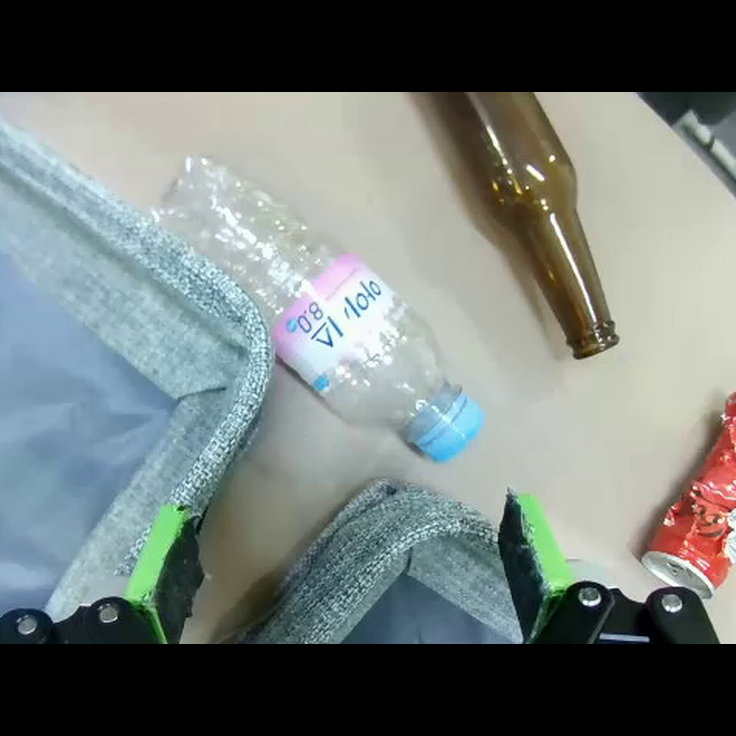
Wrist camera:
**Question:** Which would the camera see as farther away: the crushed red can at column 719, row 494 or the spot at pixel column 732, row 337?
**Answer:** The spot at pixel column 732, row 337, I'd say.

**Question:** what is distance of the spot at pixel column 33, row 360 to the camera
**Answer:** Close to 230 mm.

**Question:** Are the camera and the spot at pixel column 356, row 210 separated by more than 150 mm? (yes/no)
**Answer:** yes

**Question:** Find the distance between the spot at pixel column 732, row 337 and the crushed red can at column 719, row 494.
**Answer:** approx 117 mm

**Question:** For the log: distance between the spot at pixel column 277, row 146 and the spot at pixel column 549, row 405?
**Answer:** 199 mm

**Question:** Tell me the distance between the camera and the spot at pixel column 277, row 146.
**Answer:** Looks like 276 mm.

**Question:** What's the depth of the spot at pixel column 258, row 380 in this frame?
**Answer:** I'd estimate 162 mm.

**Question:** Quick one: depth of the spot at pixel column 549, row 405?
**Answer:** Close to 291 mm.

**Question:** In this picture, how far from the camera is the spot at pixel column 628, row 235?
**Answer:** The camera is 317 mm from the spot at pixel column 628, row 235.

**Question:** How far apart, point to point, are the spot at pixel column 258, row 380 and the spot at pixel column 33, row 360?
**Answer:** It comes to 141 mm.

